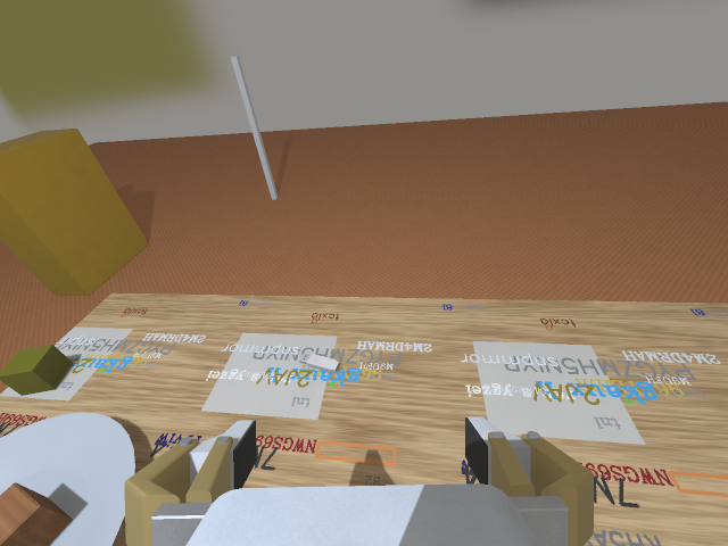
From the camera, how far is the block at pixel (x=35, y=370)? (in cm)
Answer:
38.1
So how far away from us is the cube at pixel (x=30, y=518) in this picture? (in cm)
Answer:
25.2
So how far away from us is point (x=18, y=464) in this picture? (in cm)
Answer:
32.1
How far is the USB stick at pixel (x=320, y=362) from me, looking through this camera? (in cm)
Answer:
38.8
Point (x=573, y=356) — depth? (in cm)
Answer:
37.3
Which object lies further away from the lens, point (x=263, y=473) or point (x=222, y=420)?
Answer:
point (x=222, y=420)
Estimate depth: point (x=127, y=402). (in cm)
Answer:
37.8
Which has the larger depth value, point (x=468, y=216) or point (x=613, y=339)?
Answer:
point (x=468, y=216)
